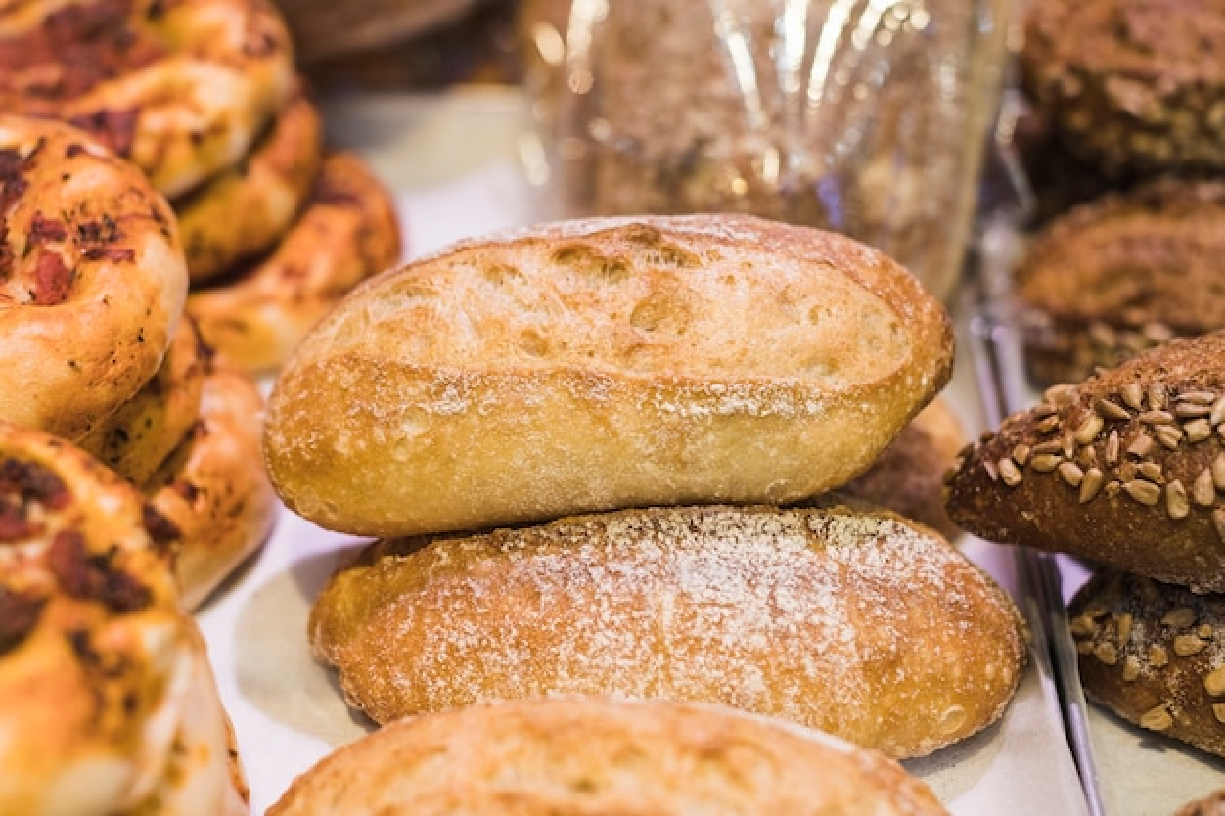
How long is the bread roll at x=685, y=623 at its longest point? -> About 165 millimeters
